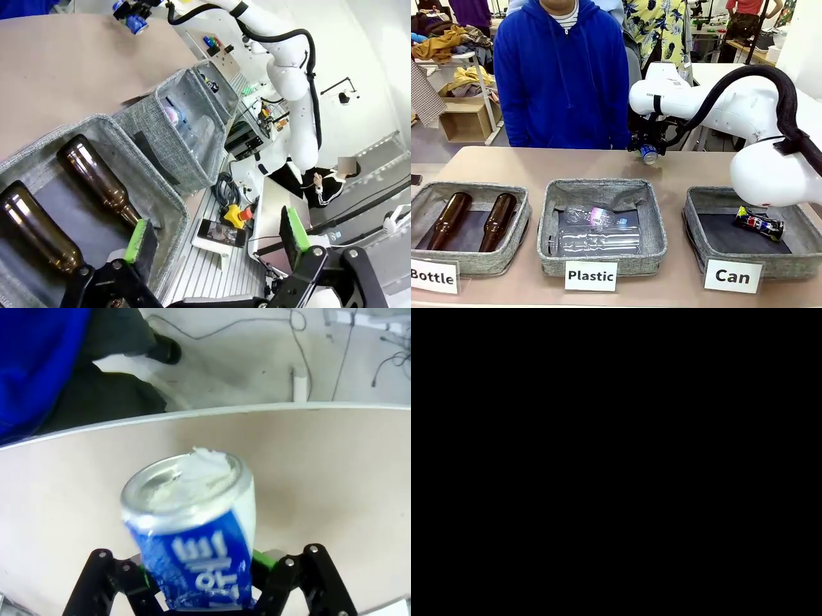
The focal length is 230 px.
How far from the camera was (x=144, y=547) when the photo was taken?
0.089m

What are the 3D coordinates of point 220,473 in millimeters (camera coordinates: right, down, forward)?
(6, 3, 95)

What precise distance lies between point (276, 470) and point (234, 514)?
0.069 meters

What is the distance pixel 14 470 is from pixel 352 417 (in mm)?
269

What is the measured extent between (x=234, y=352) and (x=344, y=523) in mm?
777

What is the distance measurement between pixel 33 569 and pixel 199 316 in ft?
2.897

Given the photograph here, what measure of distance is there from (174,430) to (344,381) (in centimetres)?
91.6

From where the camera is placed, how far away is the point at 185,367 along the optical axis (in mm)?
810

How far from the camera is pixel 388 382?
29.04 inches

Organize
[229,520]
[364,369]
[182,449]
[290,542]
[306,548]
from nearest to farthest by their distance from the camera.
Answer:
[229,520] < [306,548] < [182,449] < [290,542] < [364,369]

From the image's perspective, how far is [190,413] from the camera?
13.8 centimetres

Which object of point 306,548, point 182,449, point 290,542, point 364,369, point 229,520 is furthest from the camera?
point 364,369

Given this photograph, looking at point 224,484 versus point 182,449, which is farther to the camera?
point 182,449

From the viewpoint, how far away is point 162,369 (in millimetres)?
817

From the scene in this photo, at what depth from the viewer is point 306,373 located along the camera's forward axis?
2.591 ft

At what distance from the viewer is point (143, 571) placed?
10.4cm

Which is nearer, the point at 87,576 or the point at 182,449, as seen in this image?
the point at 87,576

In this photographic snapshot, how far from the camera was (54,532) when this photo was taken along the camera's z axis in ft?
0.598

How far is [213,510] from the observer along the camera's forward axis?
81 mm

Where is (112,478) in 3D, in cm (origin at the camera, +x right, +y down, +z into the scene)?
(-6.5, 0.9, 15.2)

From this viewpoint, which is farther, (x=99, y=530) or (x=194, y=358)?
(x=194, y=358)

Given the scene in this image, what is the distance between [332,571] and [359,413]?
9.7 centimetres

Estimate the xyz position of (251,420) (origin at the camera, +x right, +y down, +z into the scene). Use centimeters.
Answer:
(2.6, -2.6, 13.0)
